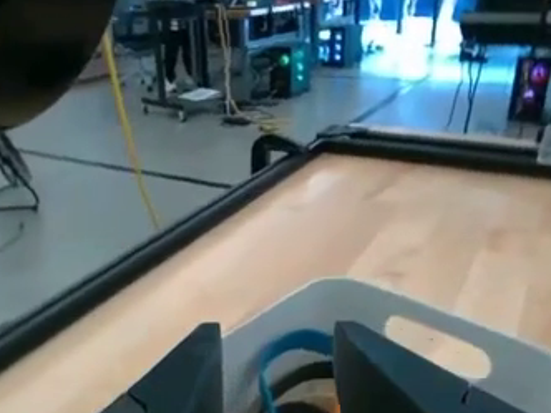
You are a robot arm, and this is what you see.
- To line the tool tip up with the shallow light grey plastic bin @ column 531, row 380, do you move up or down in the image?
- Down
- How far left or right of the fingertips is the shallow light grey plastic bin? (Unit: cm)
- 12.9cm right
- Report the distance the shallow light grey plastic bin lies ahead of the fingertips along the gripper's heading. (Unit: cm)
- About 11.1cm
